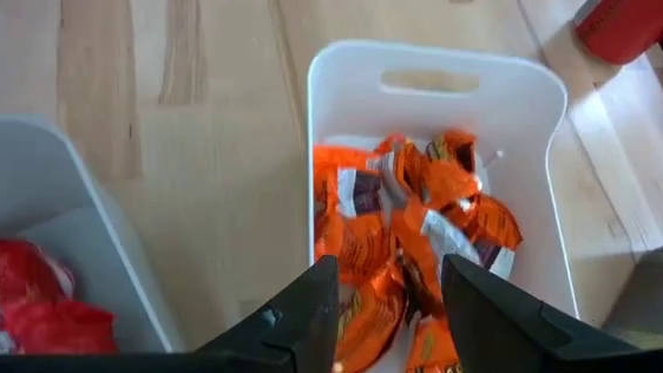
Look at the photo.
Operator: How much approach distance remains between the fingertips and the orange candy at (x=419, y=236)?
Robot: Around 0.078 m.
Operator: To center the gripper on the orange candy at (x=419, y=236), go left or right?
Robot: Right.
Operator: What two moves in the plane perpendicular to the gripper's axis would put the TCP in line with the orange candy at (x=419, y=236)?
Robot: Right by 0.017 m, then down by 0.023 m.
